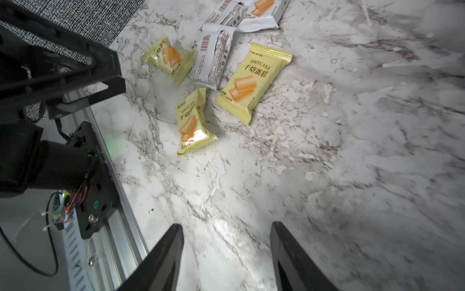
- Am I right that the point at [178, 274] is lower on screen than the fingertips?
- Yes.
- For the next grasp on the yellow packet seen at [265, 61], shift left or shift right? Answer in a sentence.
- It's right for the yellow packet seen at [265, 61].
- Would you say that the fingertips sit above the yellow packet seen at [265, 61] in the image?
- No.
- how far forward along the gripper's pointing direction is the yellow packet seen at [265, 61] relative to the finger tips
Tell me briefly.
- 5.7 inches.
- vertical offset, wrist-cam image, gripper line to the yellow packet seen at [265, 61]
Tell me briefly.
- Just 3.2 inches up.
